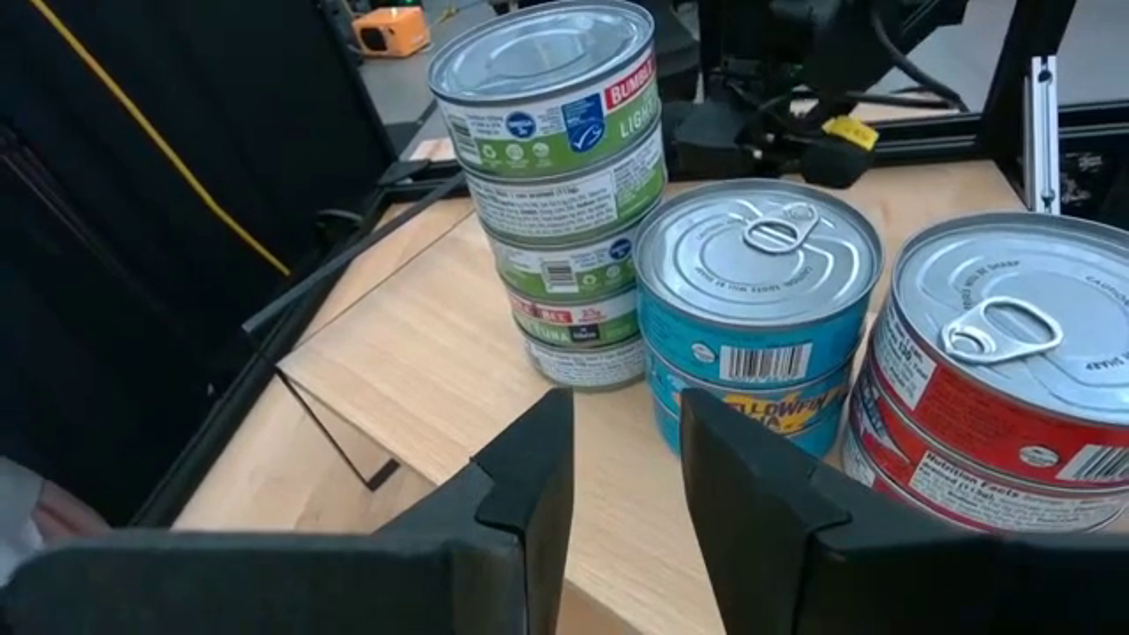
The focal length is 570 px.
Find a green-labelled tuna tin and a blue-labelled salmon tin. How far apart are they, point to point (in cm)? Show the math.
Green-labelled tuna tin: at (542, 78), depth: about 19.6 cm
Blue-labelled salmon tin: at (759, 253), depth: about 20.8 cm
Gap in the image plane: about 9.8 cm
Depth gap = 20.8 - 19.6 = 1.2 cm
Distance = sqrt(gap in the image plane^2 + depth gap^2) = sqrt(9.8^2 + 1.2^2) = 9.9 cm
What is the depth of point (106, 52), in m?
1.346
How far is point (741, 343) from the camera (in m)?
0.185
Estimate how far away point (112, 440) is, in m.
1.328
